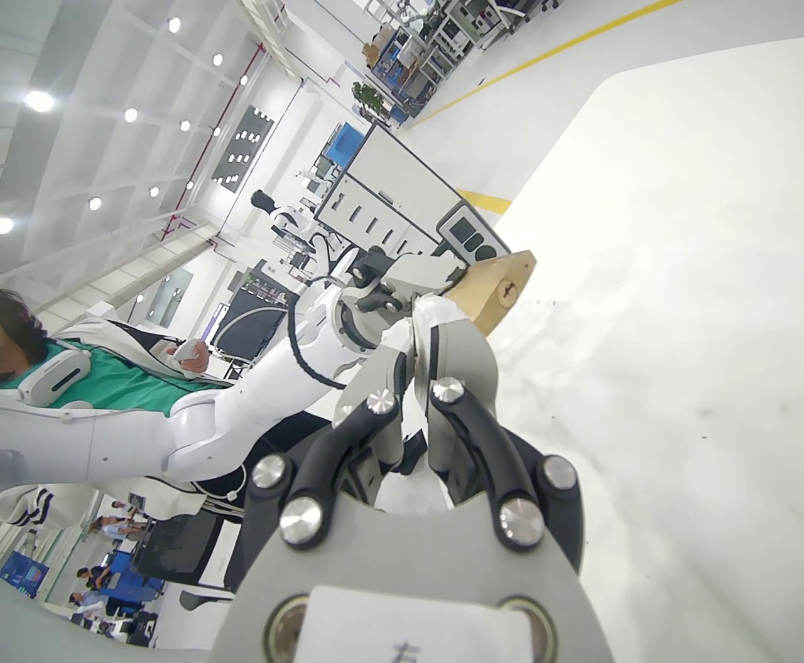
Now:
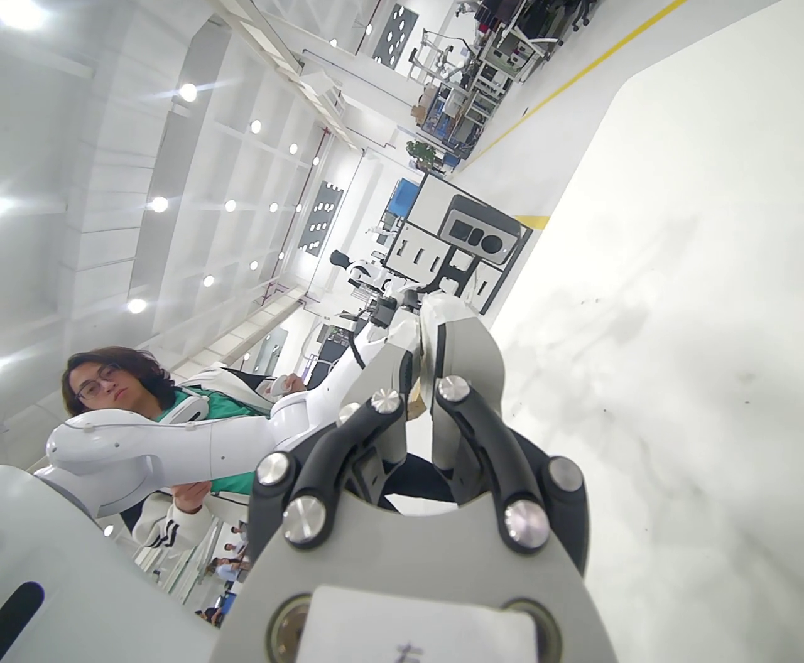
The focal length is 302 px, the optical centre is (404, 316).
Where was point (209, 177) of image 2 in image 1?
[106, 74]
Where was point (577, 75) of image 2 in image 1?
[535, 58]
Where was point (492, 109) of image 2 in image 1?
[448, 70]
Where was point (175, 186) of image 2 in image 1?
[63, 82]
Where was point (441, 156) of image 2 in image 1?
[388, 107]
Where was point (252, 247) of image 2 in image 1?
[154, 170]
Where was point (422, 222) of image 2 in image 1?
[363, 177]
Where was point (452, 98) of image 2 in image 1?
[409, 47]
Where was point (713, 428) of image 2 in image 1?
[664, 454]
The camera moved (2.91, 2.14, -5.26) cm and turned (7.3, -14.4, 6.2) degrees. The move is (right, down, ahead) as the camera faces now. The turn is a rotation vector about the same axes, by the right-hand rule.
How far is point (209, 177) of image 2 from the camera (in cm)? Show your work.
Match in image 1: (106, 74)
Lens distortion: too large to triangulate
Depth ≈ 377.6 cm
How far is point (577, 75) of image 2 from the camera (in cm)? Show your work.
Match in image 1: (535, 58)
Lens distortion: too large to triangulate
Depth ≈ 252.2 cm
